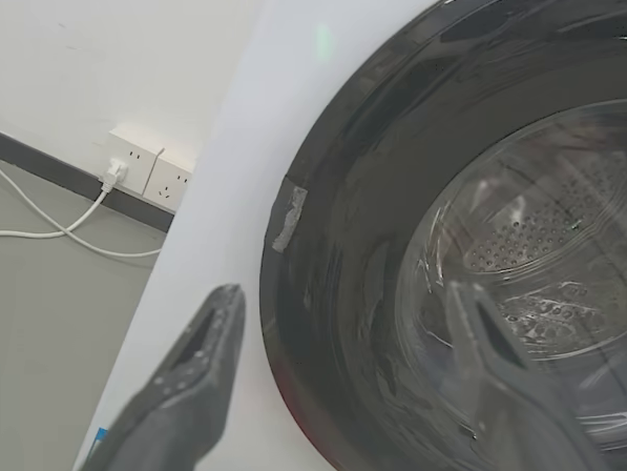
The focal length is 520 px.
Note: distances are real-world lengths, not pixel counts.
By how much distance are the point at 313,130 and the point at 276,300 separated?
0.12 meters

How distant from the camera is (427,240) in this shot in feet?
1.33

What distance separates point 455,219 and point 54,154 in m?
0.89

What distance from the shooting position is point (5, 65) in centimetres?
96.0

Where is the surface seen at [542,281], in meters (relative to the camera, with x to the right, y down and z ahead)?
(0.199, 0.039, 0.435)

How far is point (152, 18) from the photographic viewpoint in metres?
0.89

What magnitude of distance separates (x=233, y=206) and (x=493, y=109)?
0.610 ft

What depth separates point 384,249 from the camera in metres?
0.38

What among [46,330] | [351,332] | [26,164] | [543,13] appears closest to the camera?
[543,13]

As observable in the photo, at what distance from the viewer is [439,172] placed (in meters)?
0.35

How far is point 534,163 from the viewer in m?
0.38

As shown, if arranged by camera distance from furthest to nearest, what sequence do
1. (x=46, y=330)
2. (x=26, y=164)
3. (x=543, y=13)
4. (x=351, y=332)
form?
1. (x=26, y=164)
2. (x=46, y=330)
3. (x=351, y=332)
4. (x=543, y=13)

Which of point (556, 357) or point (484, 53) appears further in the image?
point (556, 357)

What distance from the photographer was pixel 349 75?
1.063ft

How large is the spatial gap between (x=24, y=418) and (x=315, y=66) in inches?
22.39

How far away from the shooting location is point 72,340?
0.77 metres

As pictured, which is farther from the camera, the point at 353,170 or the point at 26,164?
the point at 26,164

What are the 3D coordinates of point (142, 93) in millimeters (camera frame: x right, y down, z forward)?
(-301, -252, 961)

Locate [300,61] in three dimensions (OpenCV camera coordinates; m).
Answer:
(-0.007, -0.107, 0.327)

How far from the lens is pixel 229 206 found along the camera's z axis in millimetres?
376

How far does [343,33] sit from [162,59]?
0.69 meters

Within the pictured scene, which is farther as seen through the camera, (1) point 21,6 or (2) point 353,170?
(1) point 21,6

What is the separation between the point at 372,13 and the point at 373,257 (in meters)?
0.16
